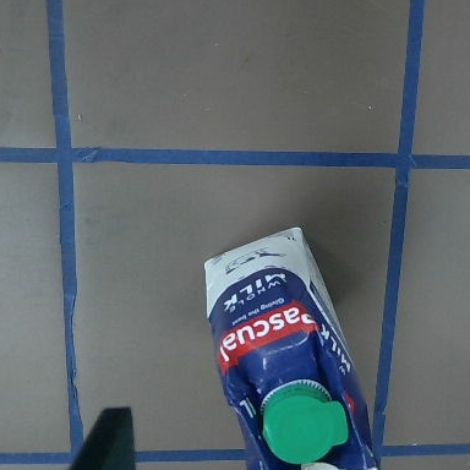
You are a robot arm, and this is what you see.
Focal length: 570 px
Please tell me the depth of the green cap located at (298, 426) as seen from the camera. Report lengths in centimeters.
23.5
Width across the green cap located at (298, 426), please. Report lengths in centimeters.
3.4
